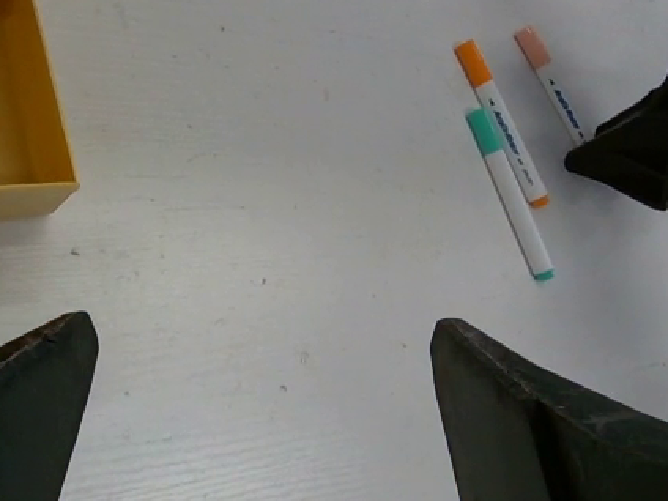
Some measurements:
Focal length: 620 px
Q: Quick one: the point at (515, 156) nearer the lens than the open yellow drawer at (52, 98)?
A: no
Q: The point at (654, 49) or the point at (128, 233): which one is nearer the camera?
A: the point at (128, 233)
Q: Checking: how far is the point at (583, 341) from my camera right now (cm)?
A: about 44.4 cm
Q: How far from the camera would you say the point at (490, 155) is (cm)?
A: about 42.0 cm
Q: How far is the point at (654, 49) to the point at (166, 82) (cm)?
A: about 44.9 cm
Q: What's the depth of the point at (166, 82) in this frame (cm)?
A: about 30.8 cm
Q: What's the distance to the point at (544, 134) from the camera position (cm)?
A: about 46.0 cm
